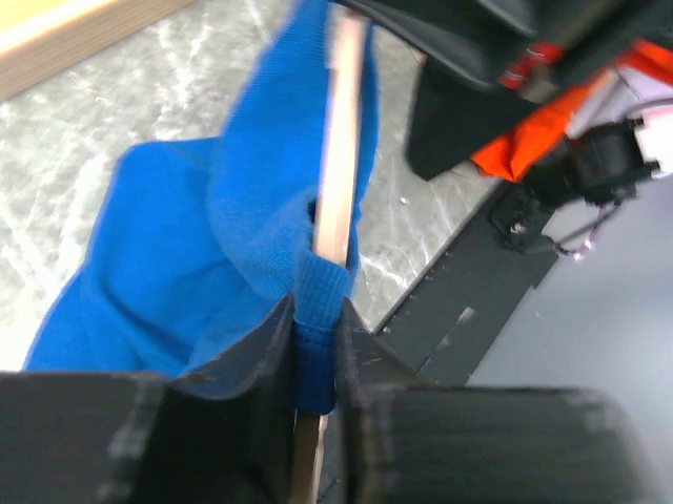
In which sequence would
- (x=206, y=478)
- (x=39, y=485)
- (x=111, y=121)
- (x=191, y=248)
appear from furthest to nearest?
1. (x=111, y=121)
2. (x=191, y=248)
3. (x=206, y=478)
4. (x=39, y=485)

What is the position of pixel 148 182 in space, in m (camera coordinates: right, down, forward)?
(-0.168, -0.065, 0.368)

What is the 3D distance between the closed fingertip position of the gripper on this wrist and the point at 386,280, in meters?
0.32

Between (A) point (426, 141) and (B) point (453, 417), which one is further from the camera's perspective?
(A) point (426, 141)

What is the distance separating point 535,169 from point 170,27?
1.502 feet

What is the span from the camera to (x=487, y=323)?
0.49 metres

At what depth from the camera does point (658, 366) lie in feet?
1.86

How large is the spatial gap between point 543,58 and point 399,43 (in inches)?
17.31

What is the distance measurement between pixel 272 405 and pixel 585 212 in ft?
2.03

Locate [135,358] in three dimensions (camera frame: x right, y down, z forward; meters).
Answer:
(-0.168, 0.088, 0.344)

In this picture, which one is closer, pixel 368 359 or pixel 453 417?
pixel 453 417

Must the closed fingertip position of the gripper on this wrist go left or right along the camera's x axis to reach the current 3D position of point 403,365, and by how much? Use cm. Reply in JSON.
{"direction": "right", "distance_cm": 2.0}

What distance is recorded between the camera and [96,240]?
350 millimetres

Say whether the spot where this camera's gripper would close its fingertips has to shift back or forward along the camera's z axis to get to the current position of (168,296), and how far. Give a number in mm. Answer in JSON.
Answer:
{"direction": "forward", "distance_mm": 205}

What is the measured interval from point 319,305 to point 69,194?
348 mm

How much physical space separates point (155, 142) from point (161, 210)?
7.2cm

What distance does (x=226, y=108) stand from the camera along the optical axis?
1.405 ft

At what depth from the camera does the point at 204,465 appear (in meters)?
0.05

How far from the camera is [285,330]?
10.7cm

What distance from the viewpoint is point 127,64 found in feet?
1.32

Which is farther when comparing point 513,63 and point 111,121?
point 111,121

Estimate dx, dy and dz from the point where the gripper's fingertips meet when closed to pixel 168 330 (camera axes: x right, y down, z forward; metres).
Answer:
(-0.138, 0.048, 0.205)

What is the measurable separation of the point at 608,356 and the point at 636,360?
51mm

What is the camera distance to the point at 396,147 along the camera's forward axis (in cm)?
49.1

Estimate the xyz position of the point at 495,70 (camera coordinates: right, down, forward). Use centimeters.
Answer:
(5.6, -6.4, 14.1)

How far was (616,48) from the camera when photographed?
0.393ft

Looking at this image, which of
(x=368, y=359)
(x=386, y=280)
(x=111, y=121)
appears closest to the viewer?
(x=368, y=359)
